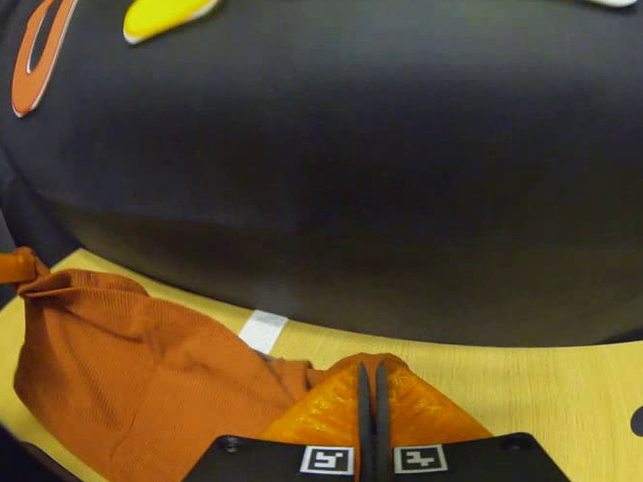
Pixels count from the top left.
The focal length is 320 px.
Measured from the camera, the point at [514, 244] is 176 mm away.
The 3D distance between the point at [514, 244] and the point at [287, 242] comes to 165 mm.
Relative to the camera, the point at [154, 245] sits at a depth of 329 mm.
